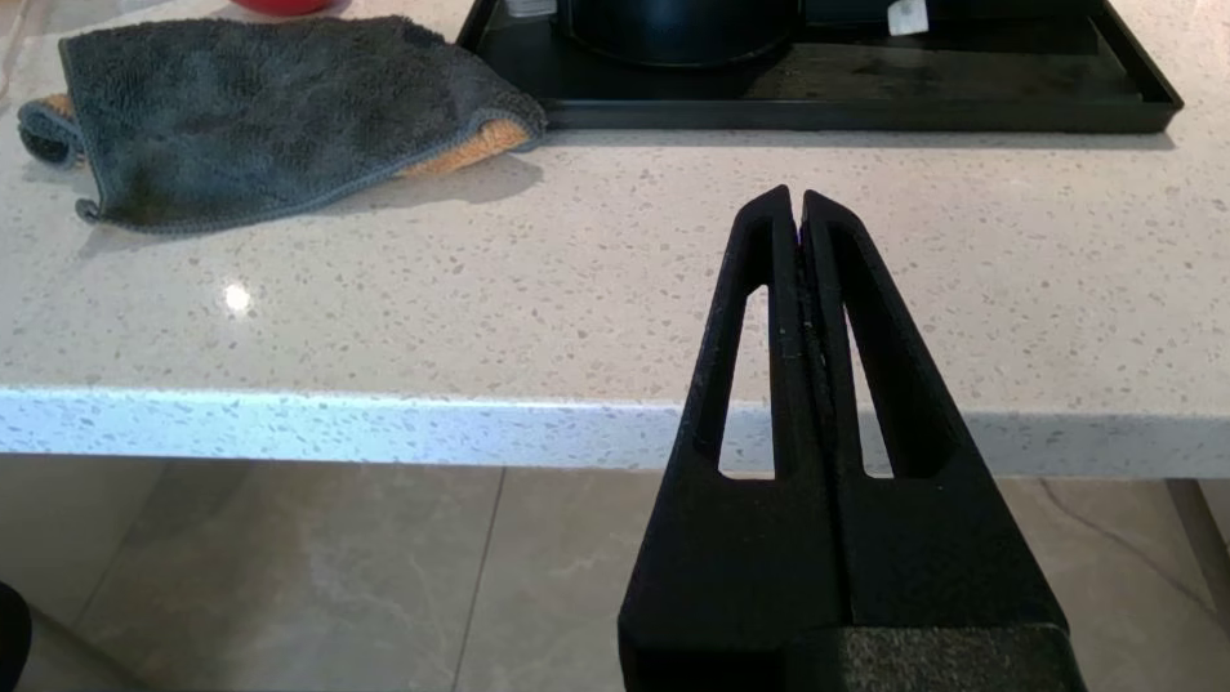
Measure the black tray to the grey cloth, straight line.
About 0.253 m.

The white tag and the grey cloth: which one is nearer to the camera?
The grey cloth.

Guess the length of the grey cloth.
About 0.235 m.

